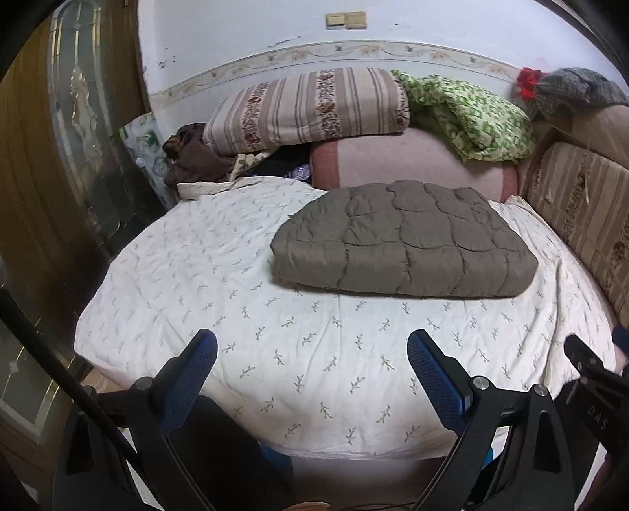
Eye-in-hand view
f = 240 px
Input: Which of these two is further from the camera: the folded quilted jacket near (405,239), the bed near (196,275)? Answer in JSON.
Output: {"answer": "bed"}
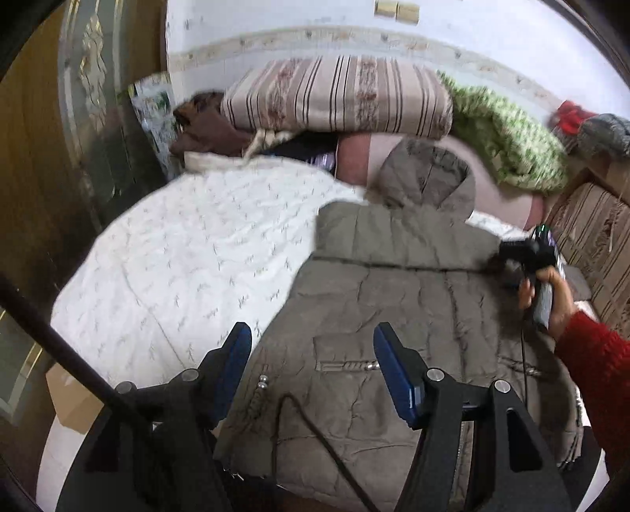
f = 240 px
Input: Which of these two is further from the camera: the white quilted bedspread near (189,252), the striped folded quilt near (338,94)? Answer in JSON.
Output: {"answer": "striped folded quilt"}
